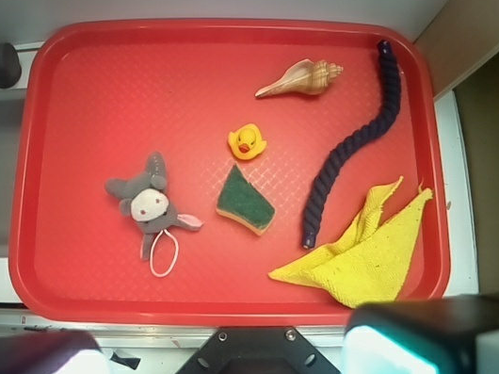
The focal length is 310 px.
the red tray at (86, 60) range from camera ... 0.319 meters
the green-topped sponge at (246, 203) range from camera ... 0.272 meters
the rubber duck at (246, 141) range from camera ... 0.294 meters
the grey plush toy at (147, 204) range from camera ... 0.258 meters
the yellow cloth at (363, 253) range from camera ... 0.269 meters
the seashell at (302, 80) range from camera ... 0.300 meters
